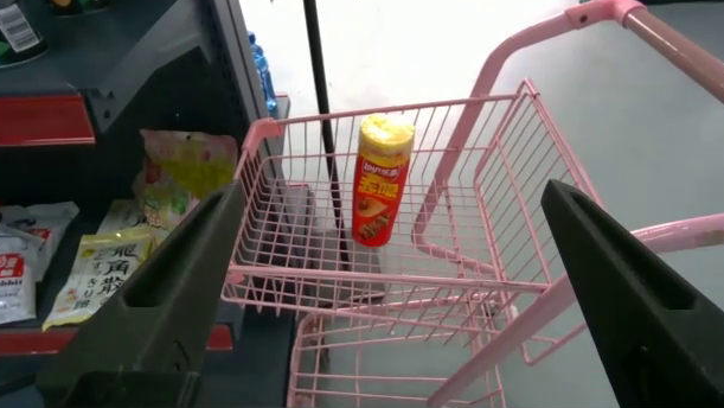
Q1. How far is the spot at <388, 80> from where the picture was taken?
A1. about 216 cm

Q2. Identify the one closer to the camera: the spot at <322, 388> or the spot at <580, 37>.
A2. the spot at <322, 388>

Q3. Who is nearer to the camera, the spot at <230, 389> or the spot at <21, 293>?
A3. the spot at <21, 293>

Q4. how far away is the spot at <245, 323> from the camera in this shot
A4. about 96 cm

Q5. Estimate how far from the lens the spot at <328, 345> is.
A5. about 98 cm

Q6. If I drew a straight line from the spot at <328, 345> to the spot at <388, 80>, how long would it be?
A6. about 159 cm

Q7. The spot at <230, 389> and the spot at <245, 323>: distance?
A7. about 15 cm

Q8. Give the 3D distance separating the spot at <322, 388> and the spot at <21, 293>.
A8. about 65 cm

